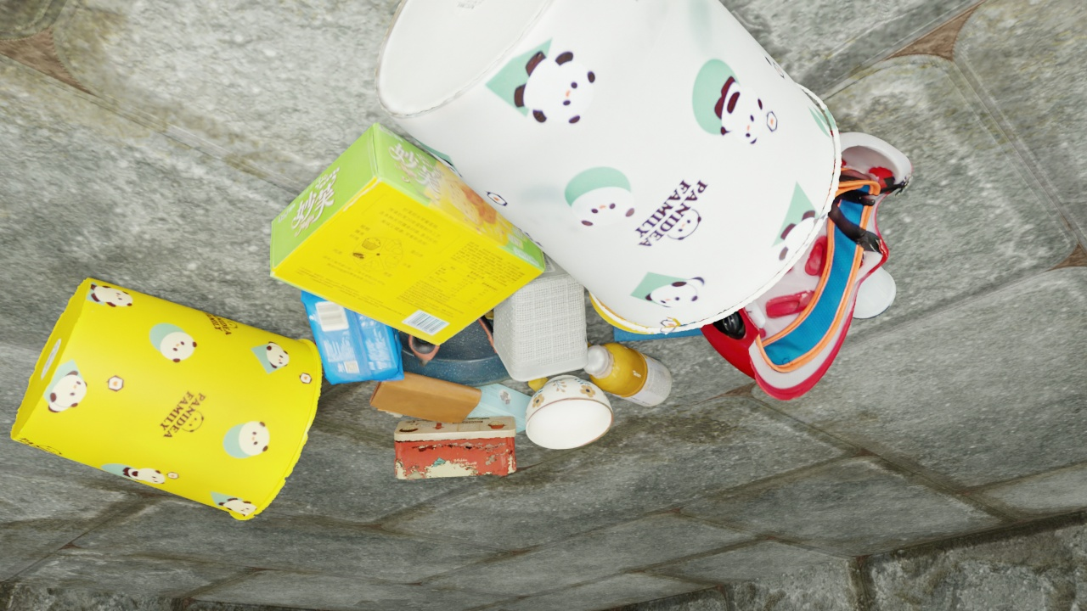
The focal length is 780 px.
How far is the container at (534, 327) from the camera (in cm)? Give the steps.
Edges: (545, 257), (545, 376)
True span ≈ 12.9 cm
Span in the image = 376 - 257 = 119 px
Depth = focal length * true span / span in the image = 780 * 12.9 / 119 = 84.6 cm
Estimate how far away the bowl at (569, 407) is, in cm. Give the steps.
Edges: (525, 412), (613, 412)
True span ≈ 11.3 cm
Span in the image = 613 - 525 = 88 px
Depth = focal length * true span / span in the image = 780 * 11.3 / 88 = 100.2 cm
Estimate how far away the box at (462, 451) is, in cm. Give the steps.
Edges: (394, 449), (514, 446)
True span ≈ 16.8 cm
Span in the image = sqrt((514 - 394)^2 + (449 - 446)^2) = 120 px
Depth = focal length * true span / span in the image = 780 * 16.8 / 120 = 109.2 cm
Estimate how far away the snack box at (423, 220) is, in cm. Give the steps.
Edges: (314, 178), (475, 320)
True span ≈ 20.2 cm
Span in the image = sqrt((475 - 314)^2 + (320 - 178)^2) = 215 px
Depth = focal length * true span / span in the image = 780 * 20.2 / 215 = 73.3 cm
